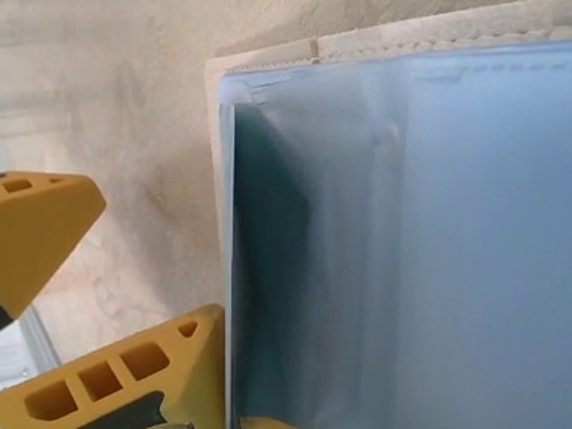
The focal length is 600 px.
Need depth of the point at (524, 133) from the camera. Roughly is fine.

It's 8 centimetres away.

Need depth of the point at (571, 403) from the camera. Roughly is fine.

It's 8 centimetres away.

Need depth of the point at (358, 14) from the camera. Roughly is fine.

It's 11 centimetres away.

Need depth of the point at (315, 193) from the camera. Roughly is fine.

It's 11 centimetres away.

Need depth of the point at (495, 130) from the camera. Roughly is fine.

It's 8 centimetres away.

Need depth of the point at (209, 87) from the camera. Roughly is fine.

It's 16 centimetres away.

